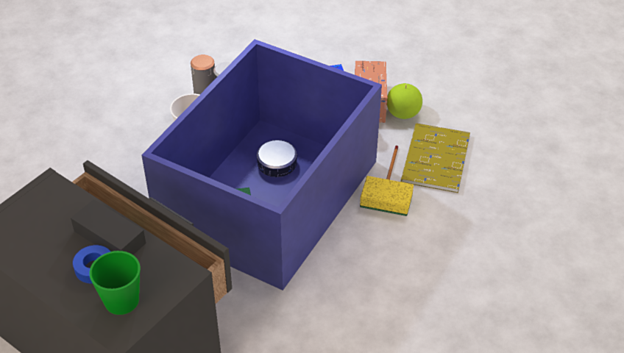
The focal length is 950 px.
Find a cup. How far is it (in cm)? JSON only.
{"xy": [115, 276], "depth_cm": 147.4}
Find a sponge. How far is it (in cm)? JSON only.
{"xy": [386, 195], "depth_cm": 195.8}
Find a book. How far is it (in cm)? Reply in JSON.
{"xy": [435, 157], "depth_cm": 206.5}
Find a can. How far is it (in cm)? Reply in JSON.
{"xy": [277, 159], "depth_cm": 202.3}
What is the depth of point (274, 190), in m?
2.008
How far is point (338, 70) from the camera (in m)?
1.944
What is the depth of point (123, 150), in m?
2.094
